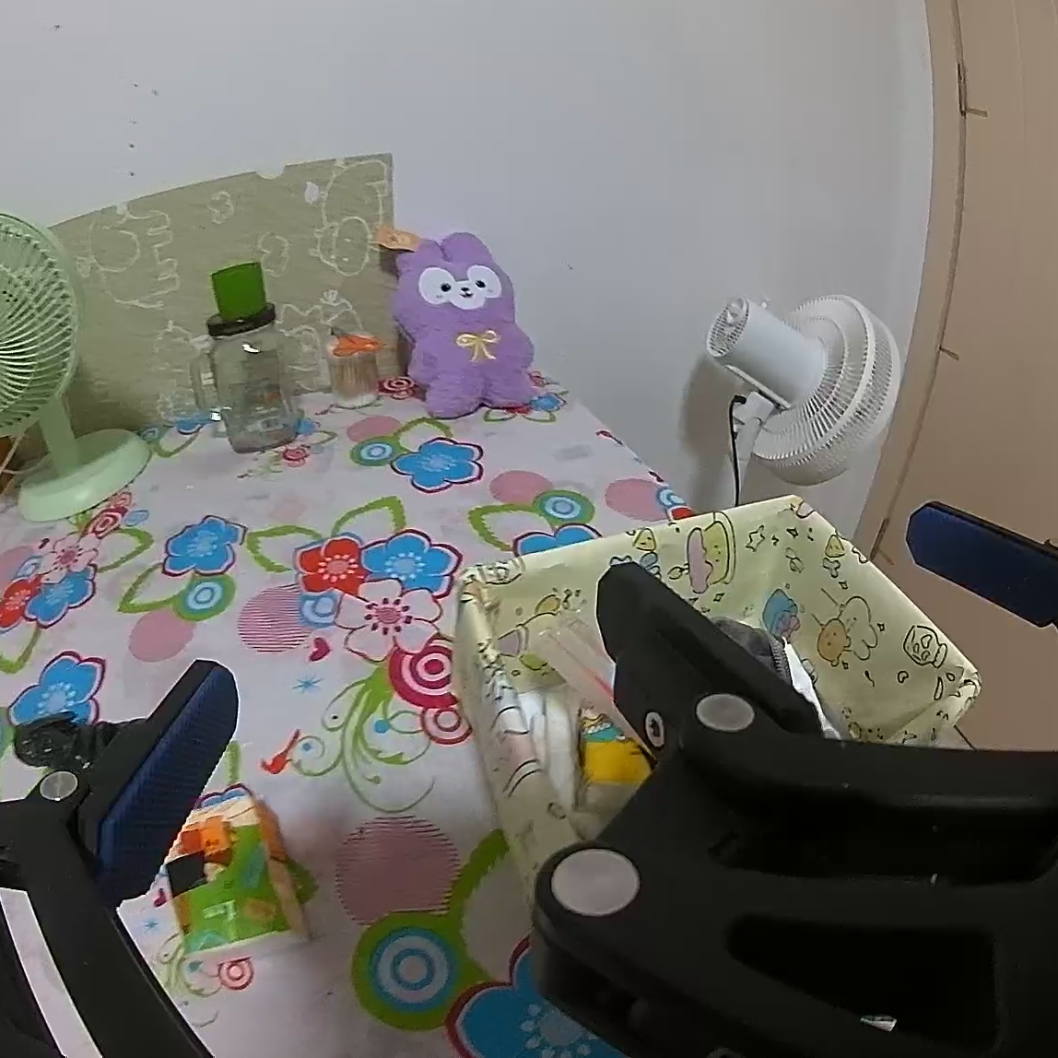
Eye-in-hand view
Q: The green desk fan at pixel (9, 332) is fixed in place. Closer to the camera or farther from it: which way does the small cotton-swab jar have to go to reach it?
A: closer
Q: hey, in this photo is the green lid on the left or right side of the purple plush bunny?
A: left
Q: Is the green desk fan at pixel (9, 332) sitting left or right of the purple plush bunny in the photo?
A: left
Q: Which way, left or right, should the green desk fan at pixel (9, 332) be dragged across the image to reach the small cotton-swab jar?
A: right
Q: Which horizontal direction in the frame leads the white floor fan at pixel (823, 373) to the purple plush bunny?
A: left
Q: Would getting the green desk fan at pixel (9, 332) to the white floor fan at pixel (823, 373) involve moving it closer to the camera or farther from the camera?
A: farther
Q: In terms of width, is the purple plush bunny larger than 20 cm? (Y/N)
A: N.
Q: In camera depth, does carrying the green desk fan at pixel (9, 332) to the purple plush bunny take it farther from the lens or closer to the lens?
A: farther
